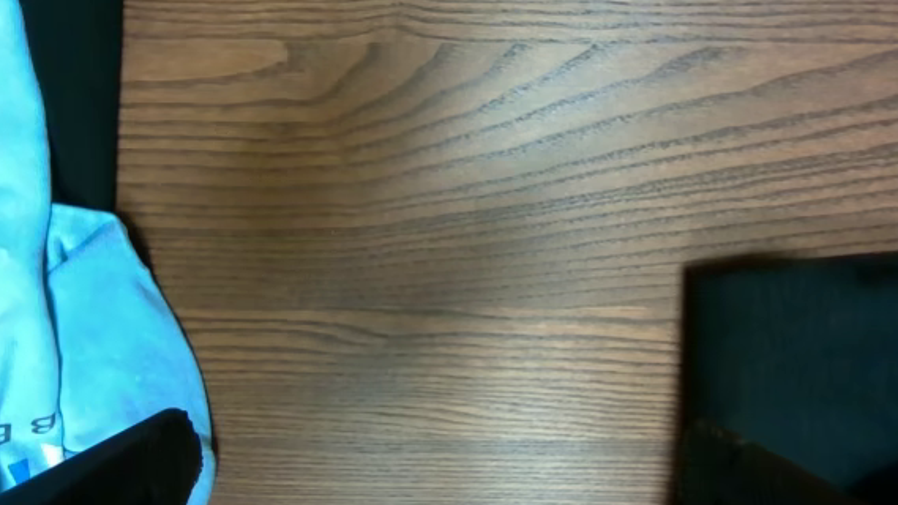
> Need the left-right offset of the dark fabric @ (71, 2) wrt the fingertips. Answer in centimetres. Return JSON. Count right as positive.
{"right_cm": -14.6}
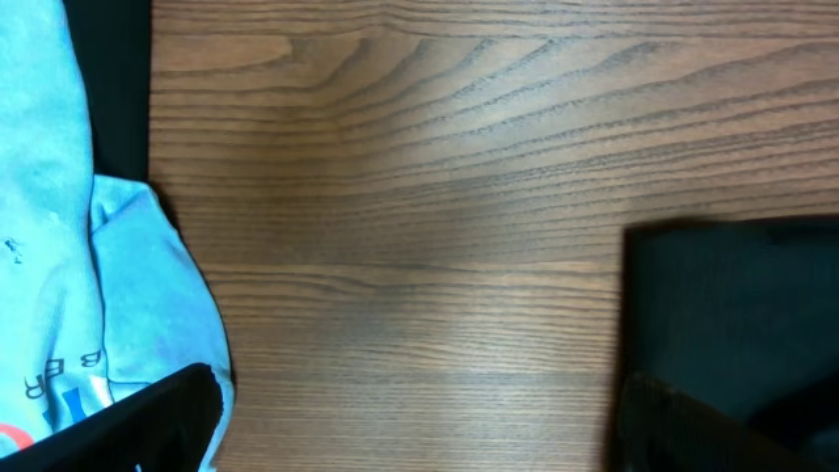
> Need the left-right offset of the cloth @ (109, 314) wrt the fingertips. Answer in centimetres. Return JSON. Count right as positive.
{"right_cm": -17.5}
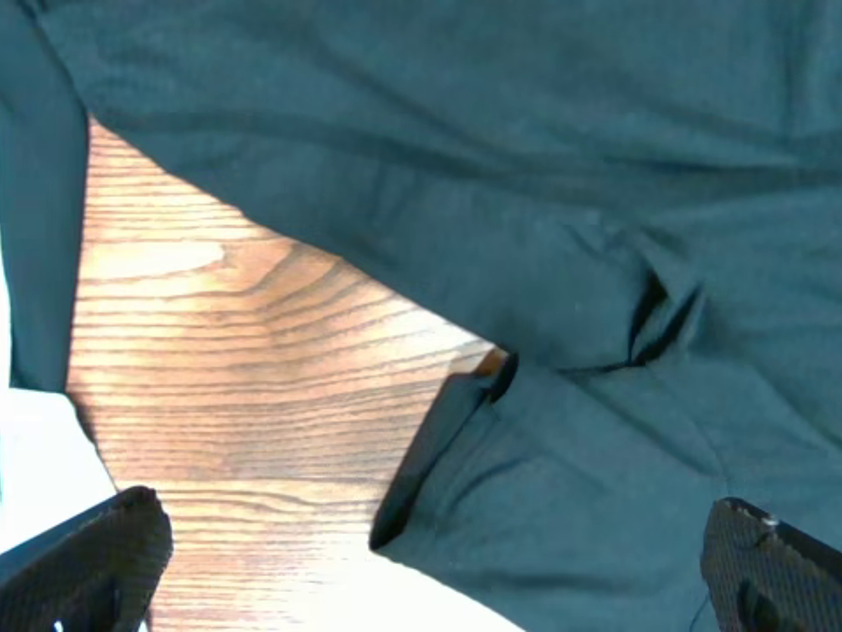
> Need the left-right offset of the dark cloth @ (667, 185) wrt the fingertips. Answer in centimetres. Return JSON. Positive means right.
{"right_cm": 11.3}
